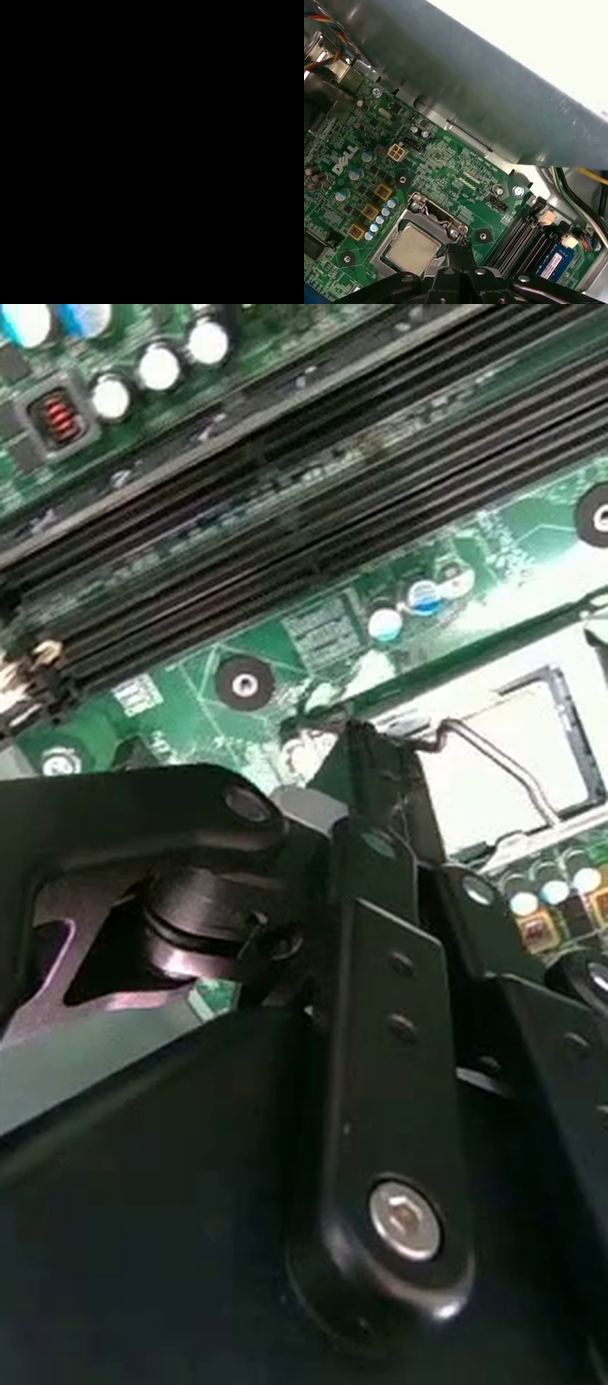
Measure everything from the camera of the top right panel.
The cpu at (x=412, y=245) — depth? 0.18 m
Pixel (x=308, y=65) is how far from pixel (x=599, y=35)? 0.15 m
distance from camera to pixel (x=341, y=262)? 0.19 m
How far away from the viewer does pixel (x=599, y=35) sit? 0.05 m
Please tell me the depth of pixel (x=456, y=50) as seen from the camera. 0.07 m
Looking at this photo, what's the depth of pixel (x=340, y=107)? 0.17 m
